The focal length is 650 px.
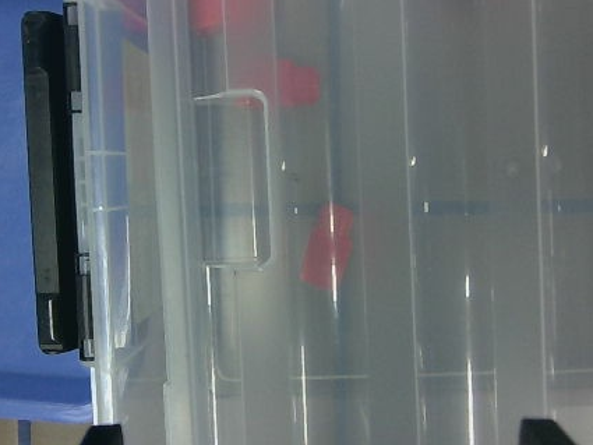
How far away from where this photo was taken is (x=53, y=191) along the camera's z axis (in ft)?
1.06

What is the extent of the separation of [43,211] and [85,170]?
37 mm

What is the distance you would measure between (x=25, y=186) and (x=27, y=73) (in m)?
0.17

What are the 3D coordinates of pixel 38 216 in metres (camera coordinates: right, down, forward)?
(-0.131, -0.003, 0.326)

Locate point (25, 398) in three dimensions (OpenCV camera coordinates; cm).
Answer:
(-19.2, 12.5, 46.0)

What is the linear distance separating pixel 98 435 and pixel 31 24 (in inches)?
9.67

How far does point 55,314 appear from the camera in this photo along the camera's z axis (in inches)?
12.91

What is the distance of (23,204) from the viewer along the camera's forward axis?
1.548 ft

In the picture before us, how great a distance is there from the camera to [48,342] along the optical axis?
1.077 feet

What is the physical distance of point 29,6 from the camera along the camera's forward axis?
45.5 cm

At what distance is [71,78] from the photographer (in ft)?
1.02

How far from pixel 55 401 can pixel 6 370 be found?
0.180 ft

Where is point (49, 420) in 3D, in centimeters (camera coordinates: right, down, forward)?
(-17.4, 13.9, 45.8)

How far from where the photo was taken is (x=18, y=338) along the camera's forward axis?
0.48m

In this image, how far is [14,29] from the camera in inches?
17.99

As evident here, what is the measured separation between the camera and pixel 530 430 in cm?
14.0
